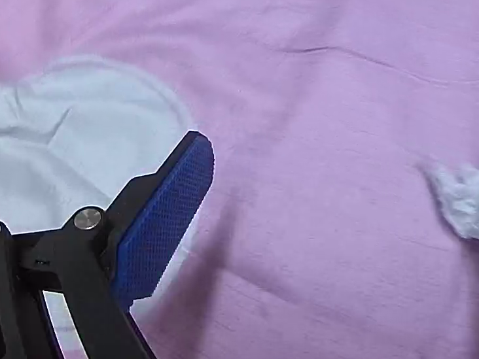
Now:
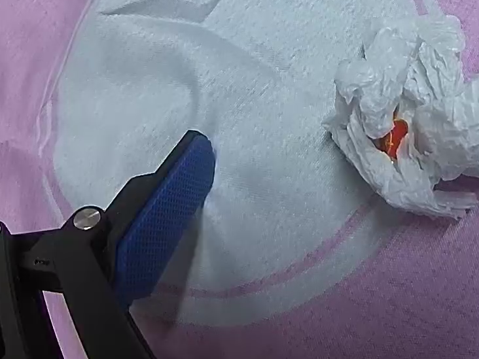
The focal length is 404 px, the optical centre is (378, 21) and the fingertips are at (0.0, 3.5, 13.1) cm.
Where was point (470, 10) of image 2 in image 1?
[220, 142]
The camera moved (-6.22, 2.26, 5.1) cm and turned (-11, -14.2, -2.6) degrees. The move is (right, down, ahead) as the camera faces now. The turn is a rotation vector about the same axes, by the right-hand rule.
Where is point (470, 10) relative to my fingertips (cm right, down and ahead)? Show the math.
Match in image 1: (220, 142)
Lens distortion: too large to triangulate
Depth by eye ≈ 14.0 cm
Right of the camera = (x − centre x) × depth / focal length = (470 − 378) × 14.0 / 404 = 3.2 cm
Down from the camera = (y − centre y) × depth / focal length = (10 − 21) × 14.0 / 404 = -0.4 cm
Offset = (right, down, depth) − fingertips = (3.2, -0.4, 14.0) − (0.0, 3.5, 13.1) = (3.2, -3.9, 0.9) cm
Between the fingers? no
